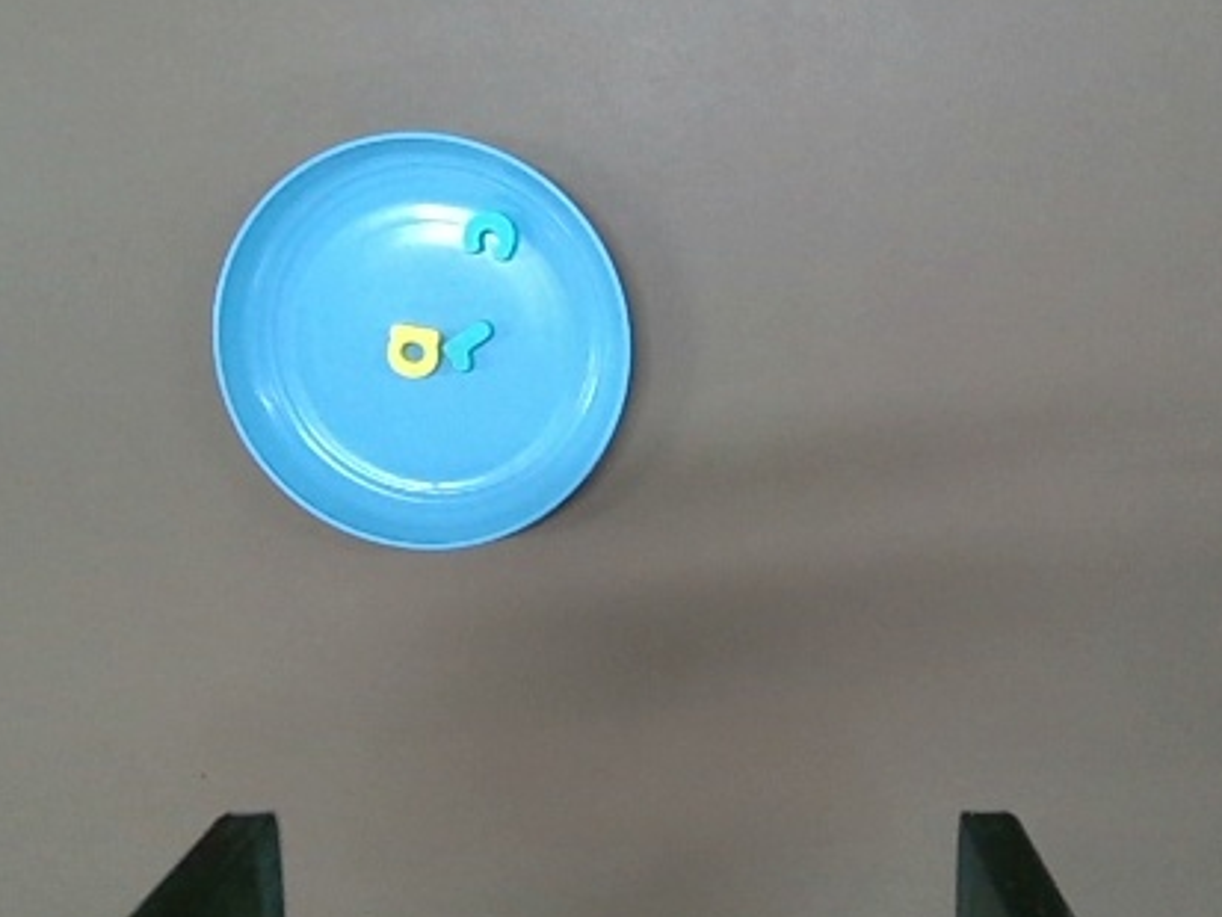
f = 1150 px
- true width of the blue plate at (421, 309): 197 mm.
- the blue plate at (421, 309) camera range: 553 mm.
